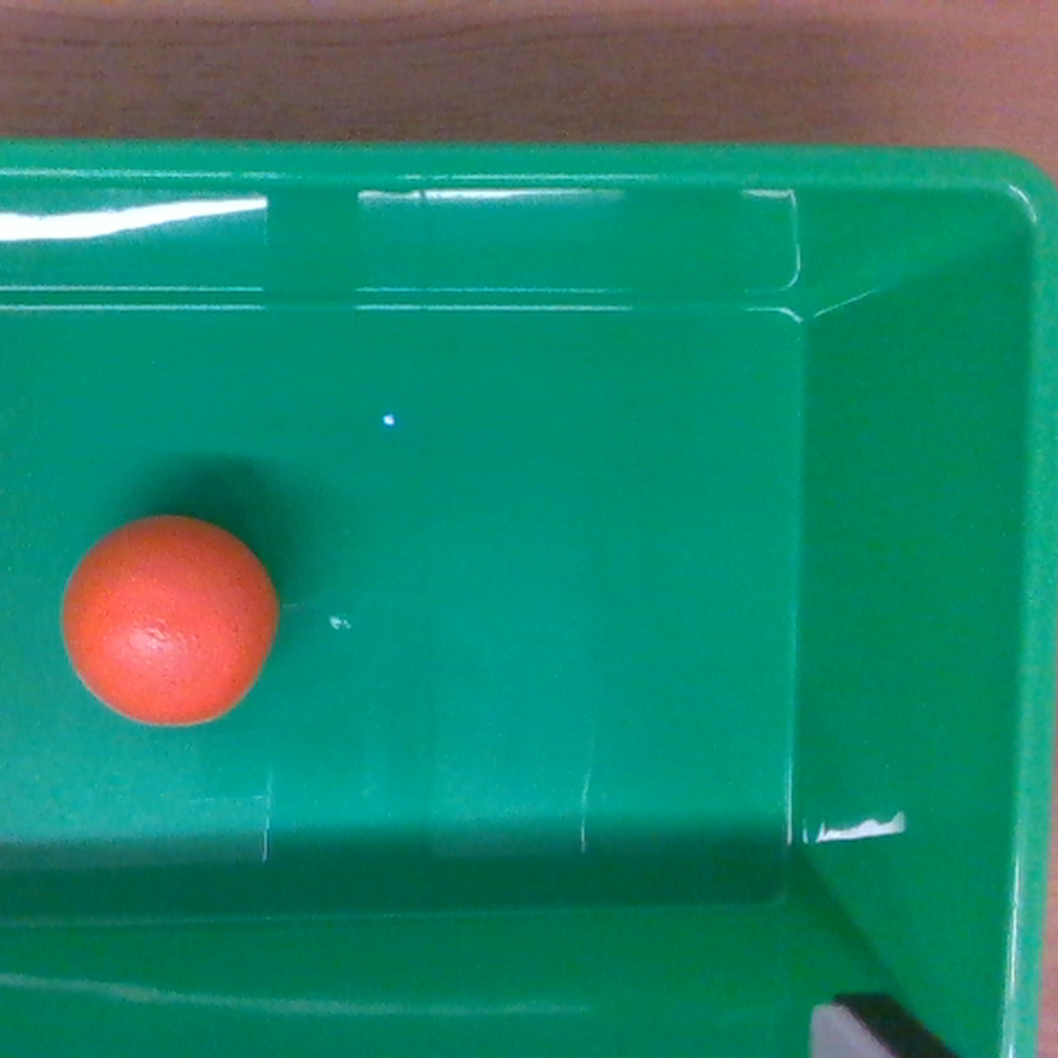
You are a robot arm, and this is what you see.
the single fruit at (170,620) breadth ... 7.0 cm.
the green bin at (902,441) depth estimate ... 44.1 cm.
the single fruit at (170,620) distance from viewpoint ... 43.7 cm.
